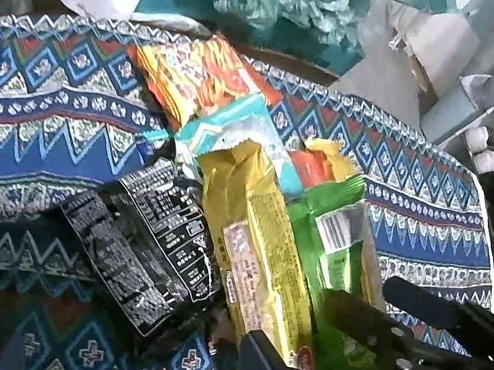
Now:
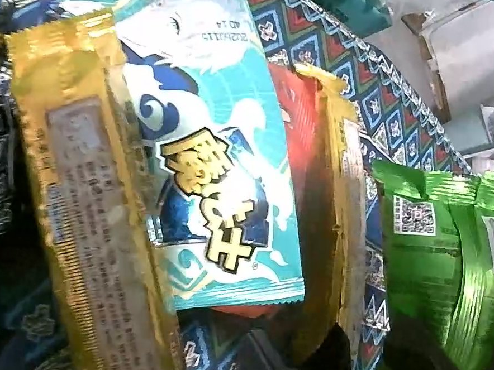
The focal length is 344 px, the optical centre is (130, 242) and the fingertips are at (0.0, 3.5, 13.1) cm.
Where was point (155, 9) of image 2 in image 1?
[221, 145]
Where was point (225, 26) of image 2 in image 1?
[267, 150]
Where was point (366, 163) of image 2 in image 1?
[368, 196]
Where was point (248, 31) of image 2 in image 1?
[280, 150]
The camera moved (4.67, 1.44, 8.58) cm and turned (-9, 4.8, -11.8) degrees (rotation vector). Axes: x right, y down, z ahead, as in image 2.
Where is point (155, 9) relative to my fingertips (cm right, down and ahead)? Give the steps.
In image 1: (221, 145)
Lens distortion: too large to triangulate
Depth by eye ≈ 12.3 cm
Right of the camera ≈ 1.1 cm
Down from the camera ≈ -10.0 cm
Offset = (right, down, depth) − fingertips = (1.1, -10.0, 12.3) − (0.0, 3.5, 13.1) = (1.1, -13.5, -0.8) cm
Between the fingers? no
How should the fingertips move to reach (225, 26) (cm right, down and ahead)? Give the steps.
In image 1: (267, 150)
Lens distortion: too large to triangulate
Depth by eye ≈ 11.9 cm
Right of the camera ≈ 4.0 cm
Down from the camera ≈ -9.0 cm
Offset = (right, down, depth) − fingertips = (4.0, -9.0, 11.9) − (0.0, 3.5, 13.1) = (4.0, -12.5, -1.2) cm
Between the fingers? no
